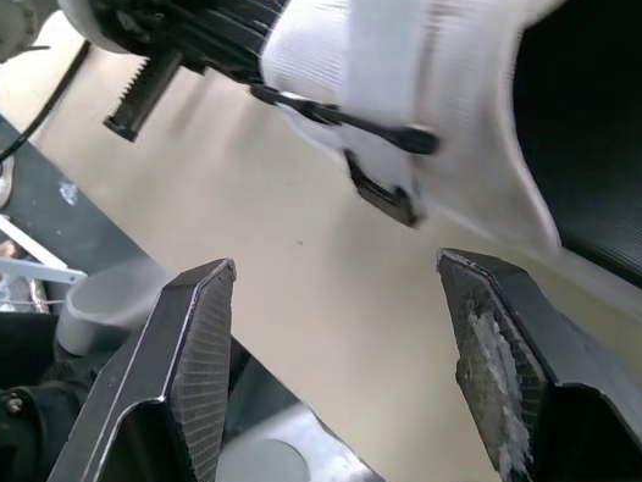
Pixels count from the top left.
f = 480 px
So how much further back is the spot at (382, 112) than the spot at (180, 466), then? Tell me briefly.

by 0.036 m

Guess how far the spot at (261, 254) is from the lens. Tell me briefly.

Around 0.186 m.

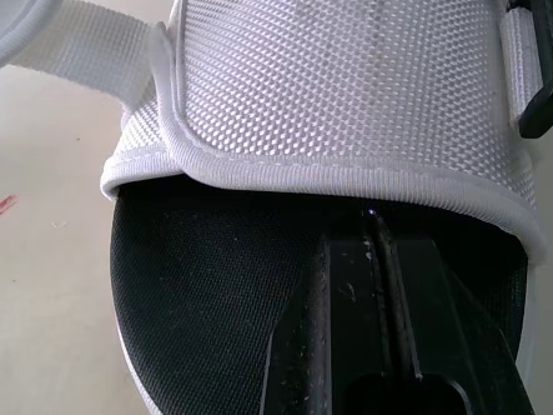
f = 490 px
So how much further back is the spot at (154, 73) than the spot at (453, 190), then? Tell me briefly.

by 0.033 m

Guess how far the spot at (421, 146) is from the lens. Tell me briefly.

Around 0.082 m.

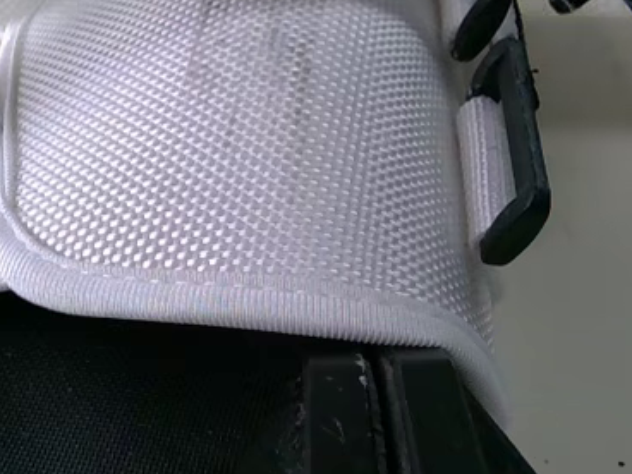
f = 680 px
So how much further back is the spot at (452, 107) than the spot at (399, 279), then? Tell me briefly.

by 0.030 m

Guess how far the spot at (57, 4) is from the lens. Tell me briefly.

Around 0.122 m.

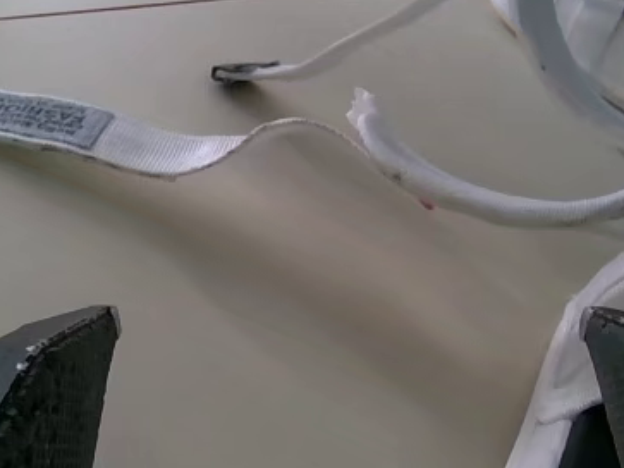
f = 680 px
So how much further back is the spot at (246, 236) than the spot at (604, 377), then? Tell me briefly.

by 0.092 m

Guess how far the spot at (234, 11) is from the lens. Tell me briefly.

Around 0.307 m.

